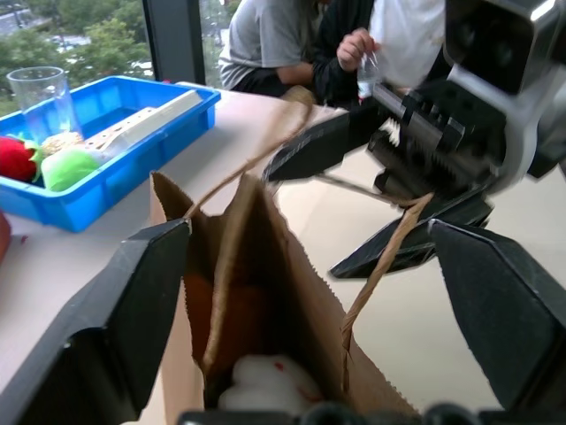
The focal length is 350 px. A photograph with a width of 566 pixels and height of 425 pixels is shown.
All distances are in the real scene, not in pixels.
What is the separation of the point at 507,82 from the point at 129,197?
40.4cm

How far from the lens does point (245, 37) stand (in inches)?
41.59

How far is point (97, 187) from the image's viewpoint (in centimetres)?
38.5

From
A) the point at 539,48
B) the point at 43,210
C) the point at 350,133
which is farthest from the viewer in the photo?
the point at 43,210

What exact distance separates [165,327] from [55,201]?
13.26 inches

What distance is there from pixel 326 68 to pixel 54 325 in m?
1.04

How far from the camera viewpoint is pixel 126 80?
625 millimetres

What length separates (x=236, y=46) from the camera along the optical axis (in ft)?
3.56

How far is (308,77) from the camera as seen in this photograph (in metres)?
1.04

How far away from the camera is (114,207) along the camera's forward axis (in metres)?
0.41

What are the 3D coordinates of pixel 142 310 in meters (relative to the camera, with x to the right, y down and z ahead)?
(-0.028, 0.019, 0.070)

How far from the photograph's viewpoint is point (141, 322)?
69mm

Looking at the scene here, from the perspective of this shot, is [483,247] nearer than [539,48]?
Yes

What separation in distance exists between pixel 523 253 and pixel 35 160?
1.642 ft

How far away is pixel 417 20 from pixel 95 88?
782 mm

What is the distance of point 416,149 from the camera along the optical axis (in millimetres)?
169

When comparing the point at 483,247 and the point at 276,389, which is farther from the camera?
the point at 276,389

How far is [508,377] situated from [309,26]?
3.735 ft

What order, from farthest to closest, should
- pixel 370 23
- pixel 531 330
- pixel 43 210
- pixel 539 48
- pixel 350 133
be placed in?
pixel 370 23 > pixel 43 210 > pixel 350 133 > pixel 539 48 > pixel 531 330

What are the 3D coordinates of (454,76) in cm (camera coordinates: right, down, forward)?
(8.4, -6.9, 17.2)

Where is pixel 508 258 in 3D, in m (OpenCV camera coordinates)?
(0.048, 0.009, 0.074)

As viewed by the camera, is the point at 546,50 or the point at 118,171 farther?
the point at 118,171

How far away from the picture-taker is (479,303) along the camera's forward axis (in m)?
0.08
